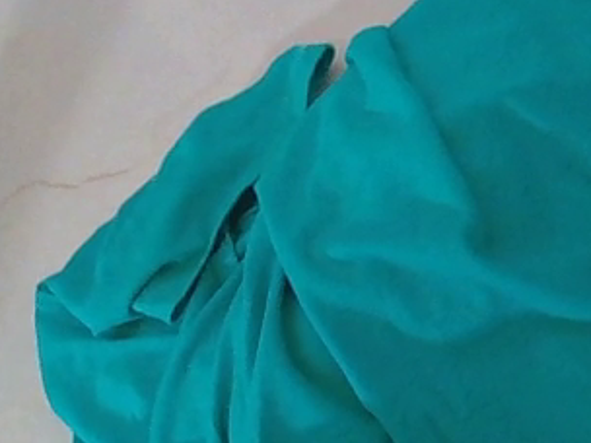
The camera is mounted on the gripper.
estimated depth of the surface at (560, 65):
26.9 centimetres
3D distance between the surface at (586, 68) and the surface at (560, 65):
0.9 centimetres
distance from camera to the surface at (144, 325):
30.7 centimetres
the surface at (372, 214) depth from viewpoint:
25.8 centimetres
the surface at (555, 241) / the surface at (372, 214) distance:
6.0 centimetres
